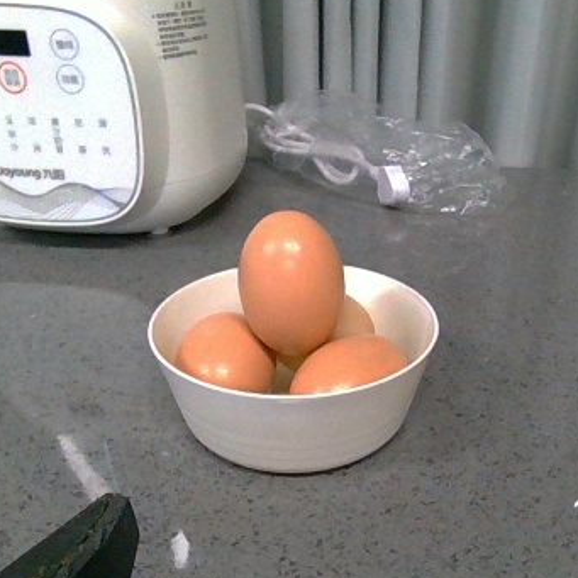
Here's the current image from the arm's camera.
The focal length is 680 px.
The egg at pixel [292, 278] lies to the gripper's left.
The distance separating the bowl at pixel [292, 426] from the fingertips is 144mm.
Measured along the approach axis, the fingertips are short of the egg at pixel [292, 278] by 164mm.
